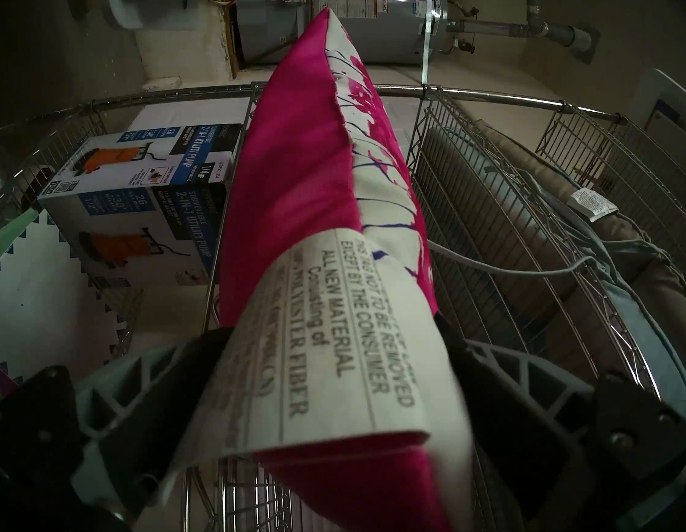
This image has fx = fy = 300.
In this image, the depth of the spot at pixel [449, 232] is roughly 1.9 feet.
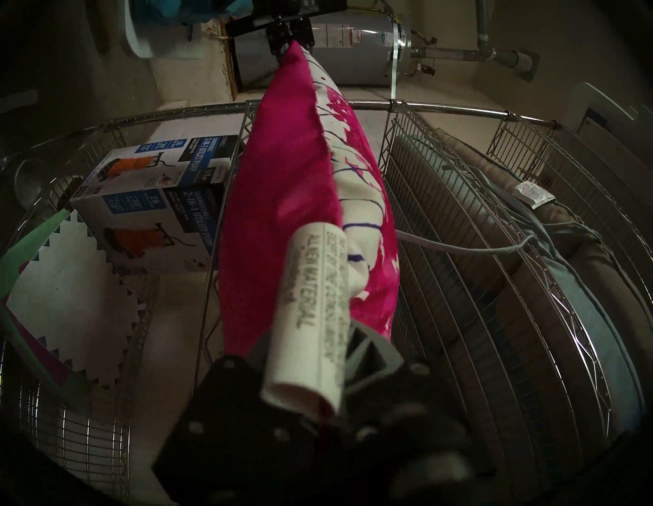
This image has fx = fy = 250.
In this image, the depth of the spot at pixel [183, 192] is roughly 1.4 feet.
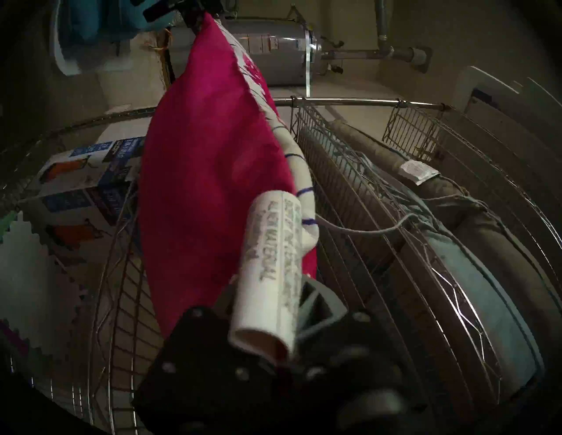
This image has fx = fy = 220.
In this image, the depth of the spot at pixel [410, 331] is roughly 1.0 feet.
